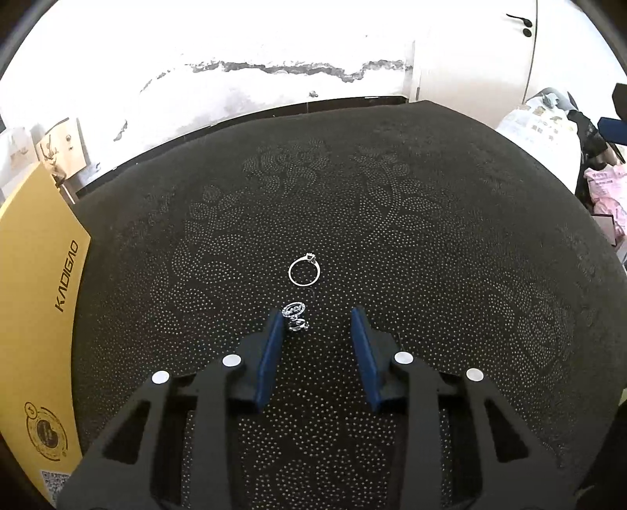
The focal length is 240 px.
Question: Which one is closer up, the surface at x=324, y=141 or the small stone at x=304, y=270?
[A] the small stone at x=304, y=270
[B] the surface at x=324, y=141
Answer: [A]

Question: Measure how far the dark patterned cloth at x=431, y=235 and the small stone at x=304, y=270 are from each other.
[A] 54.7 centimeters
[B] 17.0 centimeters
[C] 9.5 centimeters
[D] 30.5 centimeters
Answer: [C]

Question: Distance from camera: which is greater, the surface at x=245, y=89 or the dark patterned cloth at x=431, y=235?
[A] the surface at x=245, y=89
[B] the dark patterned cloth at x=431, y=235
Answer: [A]

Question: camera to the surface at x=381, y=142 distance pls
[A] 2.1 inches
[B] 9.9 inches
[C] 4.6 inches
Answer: [B]

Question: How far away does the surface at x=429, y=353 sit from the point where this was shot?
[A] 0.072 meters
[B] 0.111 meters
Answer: [B]

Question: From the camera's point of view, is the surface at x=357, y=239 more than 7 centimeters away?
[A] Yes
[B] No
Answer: [A]

